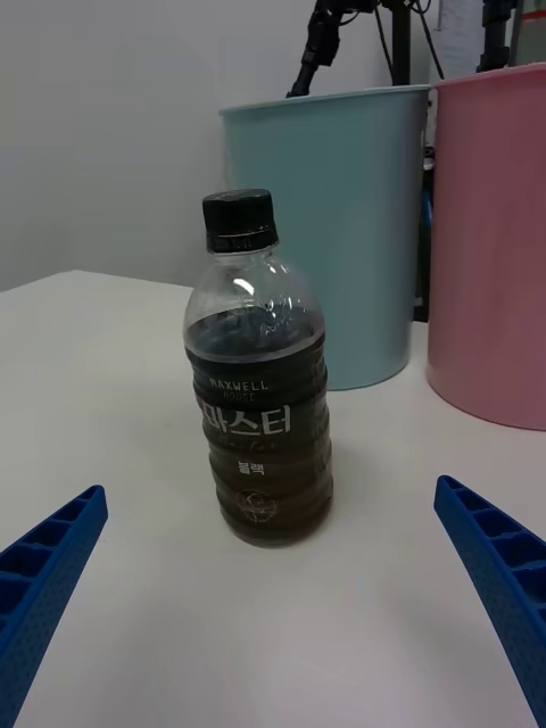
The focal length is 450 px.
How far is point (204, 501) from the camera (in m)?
0.287
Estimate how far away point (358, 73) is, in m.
2.511
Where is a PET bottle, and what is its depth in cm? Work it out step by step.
Position in the image: (259, 381)
Edges: (193, 371), (326, 364)
Apparent size = √((326 − 193)² + (371 − 364)²) = 133 px
Actual size ≈ 6.3 cm
Distance = focal length × actual size / apparent size = 450 × 6.3 / 133 = 21.3 cm
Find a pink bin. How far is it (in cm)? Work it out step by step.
Position in the image: (493, 245)
Edges: (486, 72), (486, 420)
Apparent size = 420 − 72 = 348 px
Actual size ≈ 22.2 cm
Distance = focal length × actual size / apparent size = 450 × 22.2 / 348 = 28.7 cm
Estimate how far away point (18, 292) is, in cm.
75.1
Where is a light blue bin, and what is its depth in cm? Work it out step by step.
Position in the image: (330, 229)
Edges: (324, 96), (342, 389)
Apparent size = √((342 − 324)² + (389 − 96)²) = 294 px
Actual size ≈ 21.8 cm
Distance = focal length × actual size / apparent size = 450 × 21.8 / 294 = 33.4 cm
